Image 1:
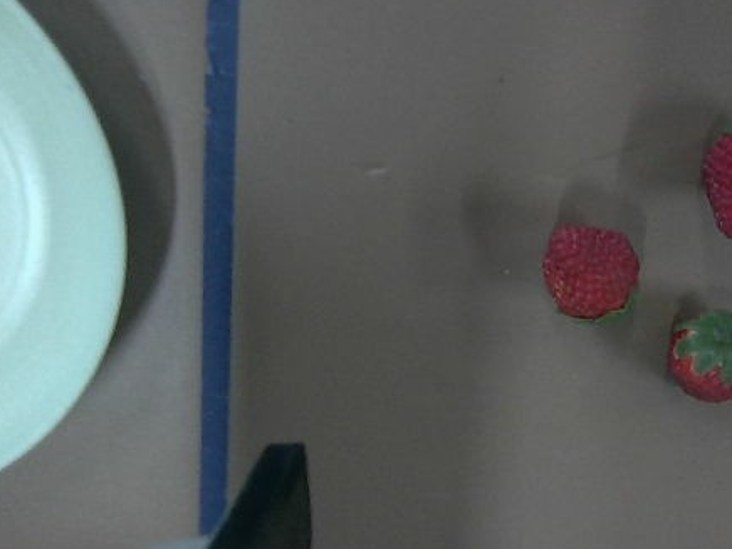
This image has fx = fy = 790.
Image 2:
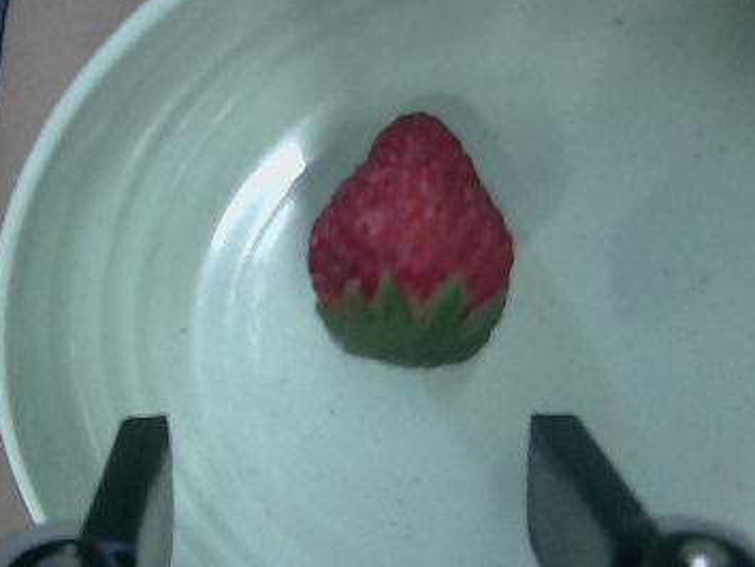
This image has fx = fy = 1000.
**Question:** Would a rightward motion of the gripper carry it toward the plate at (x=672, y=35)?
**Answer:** Yes

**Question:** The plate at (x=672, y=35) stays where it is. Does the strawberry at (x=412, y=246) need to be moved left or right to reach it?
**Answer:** right

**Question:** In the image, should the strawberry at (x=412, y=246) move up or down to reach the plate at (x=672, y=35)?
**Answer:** up

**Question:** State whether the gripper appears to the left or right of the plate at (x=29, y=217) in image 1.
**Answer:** right

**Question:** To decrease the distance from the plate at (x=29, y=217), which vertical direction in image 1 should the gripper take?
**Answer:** up

